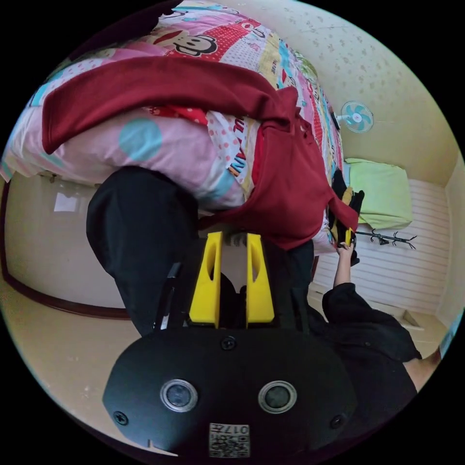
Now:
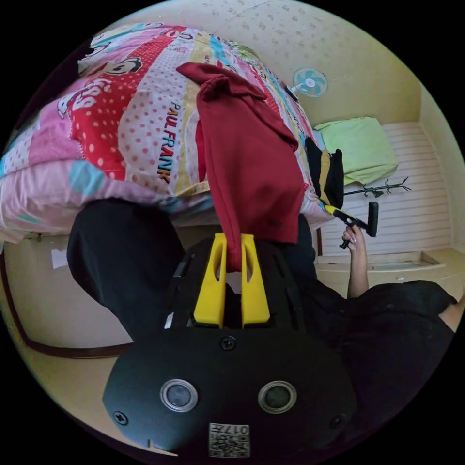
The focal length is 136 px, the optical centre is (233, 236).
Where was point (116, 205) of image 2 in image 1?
[158, 180]
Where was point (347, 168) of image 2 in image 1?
[363, 208]
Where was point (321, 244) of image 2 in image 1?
[315, 271]
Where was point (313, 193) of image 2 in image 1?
[326, 225]
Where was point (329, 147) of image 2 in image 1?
[353, 184]
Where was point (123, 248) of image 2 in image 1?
[157, 226]
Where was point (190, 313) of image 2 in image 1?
on the gripper
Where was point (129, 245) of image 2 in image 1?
[164, 225]
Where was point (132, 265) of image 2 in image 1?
[163, 245]
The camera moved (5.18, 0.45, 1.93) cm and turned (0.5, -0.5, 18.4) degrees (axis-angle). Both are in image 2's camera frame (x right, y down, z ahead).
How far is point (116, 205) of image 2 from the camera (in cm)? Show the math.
Same point in image 1: (158, 180)
Lens distortion: too large to triangulate
Estimated depth ≈ 16.2 cm
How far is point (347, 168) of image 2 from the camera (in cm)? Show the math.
Same point in image 1: (363, 208)
Lens distortion: too large to triangulate
Estimated depth ≈ 146.1 cm
